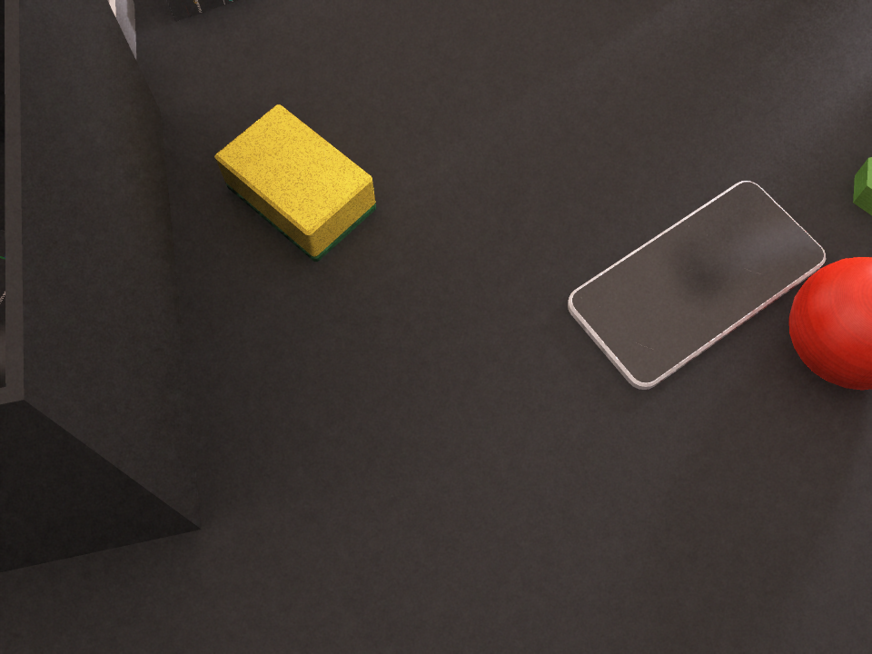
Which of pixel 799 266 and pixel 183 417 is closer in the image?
pixel 183 417

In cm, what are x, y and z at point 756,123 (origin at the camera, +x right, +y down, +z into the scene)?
(22.3, -14.2, 58.7)

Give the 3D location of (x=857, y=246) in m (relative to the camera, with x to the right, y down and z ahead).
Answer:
(0.273, -0.052, 0.546)

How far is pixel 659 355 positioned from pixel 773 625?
0.160 metres

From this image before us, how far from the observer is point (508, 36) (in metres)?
0.621

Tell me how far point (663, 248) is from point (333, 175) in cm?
21.4

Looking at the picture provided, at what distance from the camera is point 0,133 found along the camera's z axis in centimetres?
57.4

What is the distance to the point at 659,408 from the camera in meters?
0.502

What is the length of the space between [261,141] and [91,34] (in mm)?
121

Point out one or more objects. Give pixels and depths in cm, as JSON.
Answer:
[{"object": "phone", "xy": [695, 283], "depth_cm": 52.6}]

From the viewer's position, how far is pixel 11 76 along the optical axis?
1.081ft

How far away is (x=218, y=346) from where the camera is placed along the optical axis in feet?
1.708

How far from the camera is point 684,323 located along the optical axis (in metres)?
0.515

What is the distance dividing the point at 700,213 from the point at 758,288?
0.204 ft

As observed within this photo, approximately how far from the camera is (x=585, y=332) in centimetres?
52.2

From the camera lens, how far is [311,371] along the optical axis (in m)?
0.513

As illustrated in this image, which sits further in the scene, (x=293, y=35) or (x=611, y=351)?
(x=293, y=35)
